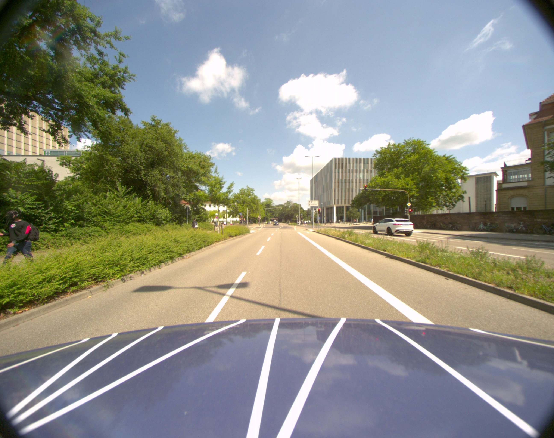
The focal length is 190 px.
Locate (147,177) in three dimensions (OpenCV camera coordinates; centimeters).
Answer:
(-1144, -379, 1701)

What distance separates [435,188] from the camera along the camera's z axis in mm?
30373

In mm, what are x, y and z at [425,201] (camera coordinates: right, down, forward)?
(28720, -3909, 38021)

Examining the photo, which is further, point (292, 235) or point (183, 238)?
point (292, 235)

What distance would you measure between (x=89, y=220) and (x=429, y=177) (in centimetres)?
3991

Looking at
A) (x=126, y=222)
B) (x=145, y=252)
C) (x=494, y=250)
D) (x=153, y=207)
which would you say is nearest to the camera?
(x=145, y=252)

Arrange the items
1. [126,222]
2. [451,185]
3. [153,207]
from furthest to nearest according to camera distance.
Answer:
[451,185], [153,207], [126,222]

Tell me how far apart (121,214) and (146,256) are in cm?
1017

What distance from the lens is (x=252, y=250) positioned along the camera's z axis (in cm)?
1086

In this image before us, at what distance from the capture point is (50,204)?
31.3ft

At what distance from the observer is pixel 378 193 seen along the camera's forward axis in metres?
32.4

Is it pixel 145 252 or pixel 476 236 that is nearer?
pixel 145 252

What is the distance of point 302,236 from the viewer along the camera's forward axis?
18.3m

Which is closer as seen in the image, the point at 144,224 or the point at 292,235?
the point at 144,224

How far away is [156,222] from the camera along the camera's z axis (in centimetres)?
1816

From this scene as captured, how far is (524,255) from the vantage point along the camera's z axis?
8.95 metres

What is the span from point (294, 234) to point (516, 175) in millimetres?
40786

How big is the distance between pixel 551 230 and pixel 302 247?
911 inches

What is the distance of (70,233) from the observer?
9.92 meters

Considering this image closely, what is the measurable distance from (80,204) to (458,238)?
90.8 ft

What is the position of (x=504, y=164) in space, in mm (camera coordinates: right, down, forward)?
(40241, -10117, 34619)

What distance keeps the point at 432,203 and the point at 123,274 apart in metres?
45.1

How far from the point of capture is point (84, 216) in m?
10.7
